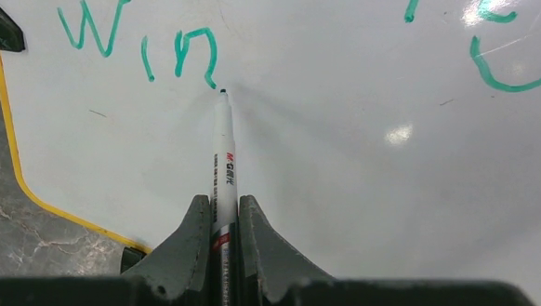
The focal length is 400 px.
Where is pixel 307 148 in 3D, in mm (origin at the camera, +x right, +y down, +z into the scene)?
(18, -2, 202)

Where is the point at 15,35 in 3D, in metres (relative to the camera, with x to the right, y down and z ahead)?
(-0.138, -0.064, 0.205)

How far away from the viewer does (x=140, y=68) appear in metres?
0.202

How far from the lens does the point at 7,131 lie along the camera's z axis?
254mm

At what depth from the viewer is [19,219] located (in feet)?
1.005

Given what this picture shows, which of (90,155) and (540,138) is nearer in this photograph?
(540,138)

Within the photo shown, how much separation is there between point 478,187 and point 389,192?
0.038 metres

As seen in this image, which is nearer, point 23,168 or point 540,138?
point 540,138

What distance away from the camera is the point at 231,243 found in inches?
4.44

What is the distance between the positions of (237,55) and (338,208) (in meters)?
0.096

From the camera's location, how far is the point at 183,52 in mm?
191

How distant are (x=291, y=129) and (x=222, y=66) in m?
0.045

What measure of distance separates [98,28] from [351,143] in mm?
138

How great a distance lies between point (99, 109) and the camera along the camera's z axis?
8.75 inches

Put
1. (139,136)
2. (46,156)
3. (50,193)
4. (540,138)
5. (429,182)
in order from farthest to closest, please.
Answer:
(50,193)
(46,156)
(139,136)
(429,182)
(540,138)

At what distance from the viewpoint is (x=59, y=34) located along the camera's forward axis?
7.99 inches

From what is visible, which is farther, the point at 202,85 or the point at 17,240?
the point at 17,240

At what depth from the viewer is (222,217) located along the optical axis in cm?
12.3

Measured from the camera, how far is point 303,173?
210 mm

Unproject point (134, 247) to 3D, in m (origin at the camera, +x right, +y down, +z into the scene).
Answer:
(-0.099, 0.069, 0.281)

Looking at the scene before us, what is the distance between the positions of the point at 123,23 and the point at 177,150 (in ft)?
0.237

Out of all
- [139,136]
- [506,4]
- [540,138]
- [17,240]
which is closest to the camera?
[506,4]

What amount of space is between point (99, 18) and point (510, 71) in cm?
18.2
